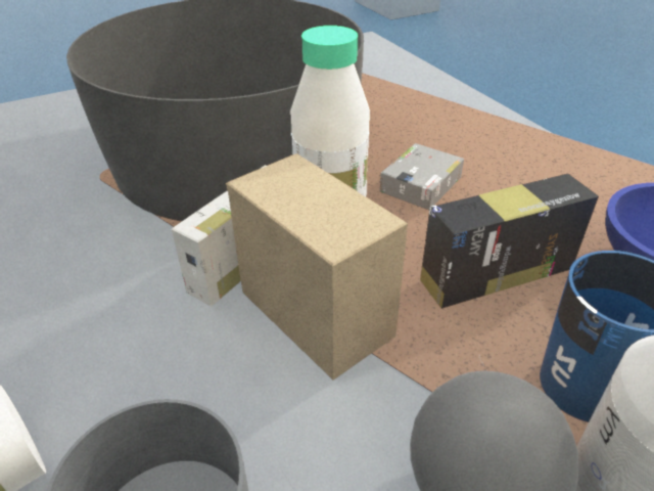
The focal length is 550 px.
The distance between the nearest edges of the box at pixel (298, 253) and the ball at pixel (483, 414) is 6 cm.
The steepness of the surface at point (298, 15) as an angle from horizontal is 89°.
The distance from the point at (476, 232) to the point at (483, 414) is 13 cm.
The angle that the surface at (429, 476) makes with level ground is 76°.
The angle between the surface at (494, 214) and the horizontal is 0°.
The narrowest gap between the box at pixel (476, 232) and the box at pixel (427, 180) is 7 cm.
